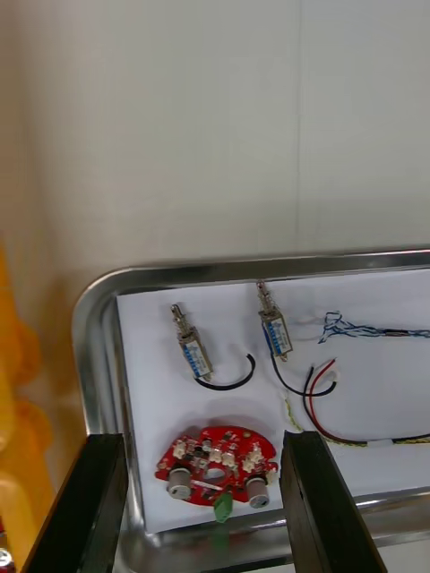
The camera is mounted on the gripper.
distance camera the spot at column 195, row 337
The distance from the camera to the spot at column 195, row 337 is 23.2cm.

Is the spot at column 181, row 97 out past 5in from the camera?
yes

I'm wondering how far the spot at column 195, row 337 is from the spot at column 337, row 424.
The real-world distance between the spot at column 337, row 424 and the spot at column 195, row 337 is approximately 15.1cm.

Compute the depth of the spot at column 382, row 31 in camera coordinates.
In this image, the depth of the spot at column 382, row 31 is roughly 21.2cm.

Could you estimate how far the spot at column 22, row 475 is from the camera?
The spot at column 22, row 475 sits 19.4cm from the camera.

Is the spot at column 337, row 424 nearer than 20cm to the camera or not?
no

